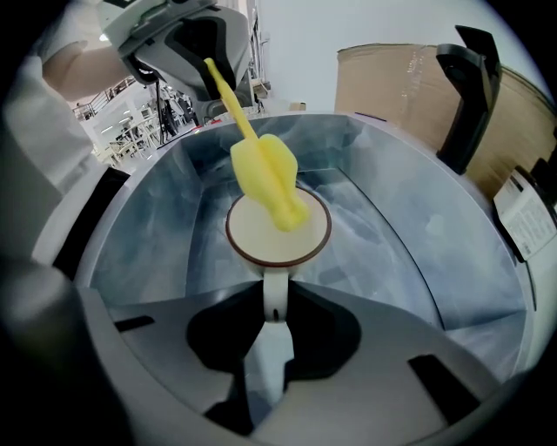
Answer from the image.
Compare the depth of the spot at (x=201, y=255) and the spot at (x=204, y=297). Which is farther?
the spot at (x=201, y=255)

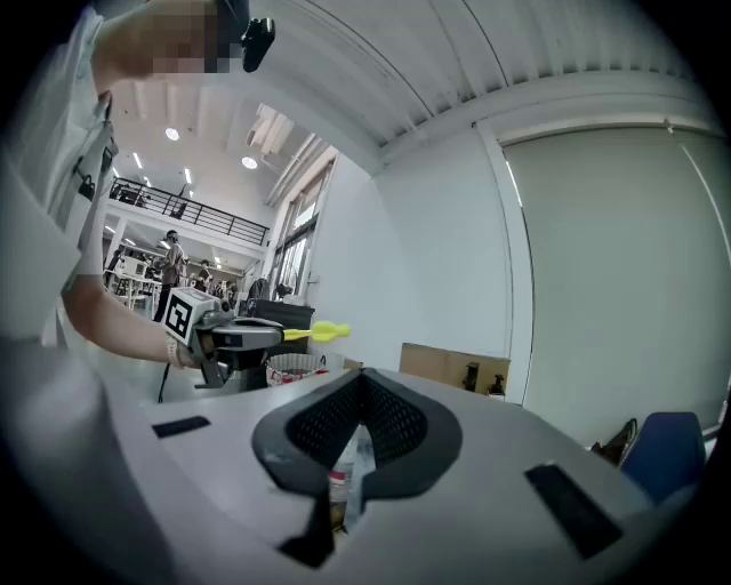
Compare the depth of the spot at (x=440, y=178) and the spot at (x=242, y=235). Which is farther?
the spot at (x=242, y=235)

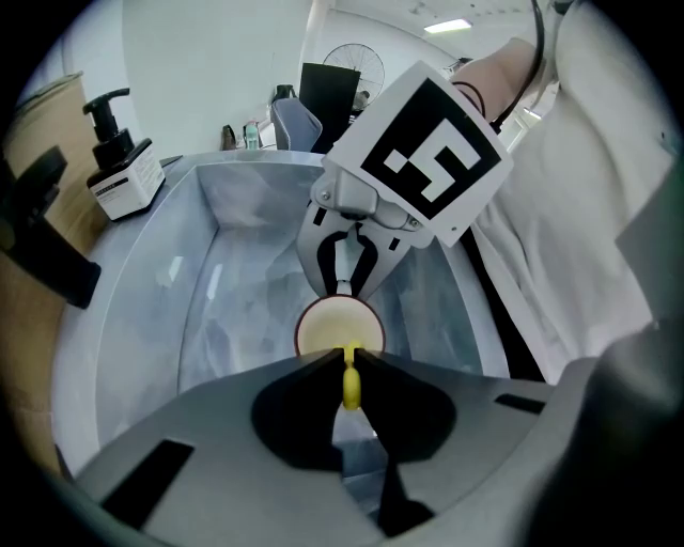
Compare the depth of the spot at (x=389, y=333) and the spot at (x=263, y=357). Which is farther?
the spot at (x=389, y=333)

